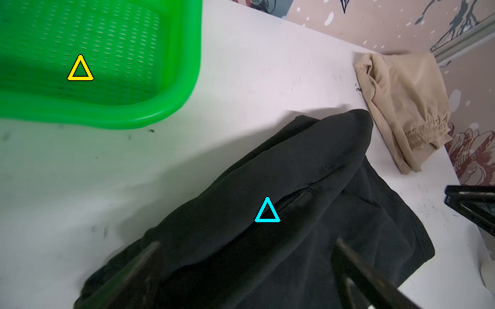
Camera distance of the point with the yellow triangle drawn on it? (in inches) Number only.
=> 7.9
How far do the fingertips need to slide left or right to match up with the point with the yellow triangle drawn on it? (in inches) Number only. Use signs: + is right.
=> -7.4
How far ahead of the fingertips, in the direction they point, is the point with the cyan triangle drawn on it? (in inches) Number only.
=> 3.1
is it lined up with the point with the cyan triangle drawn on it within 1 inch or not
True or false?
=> False.
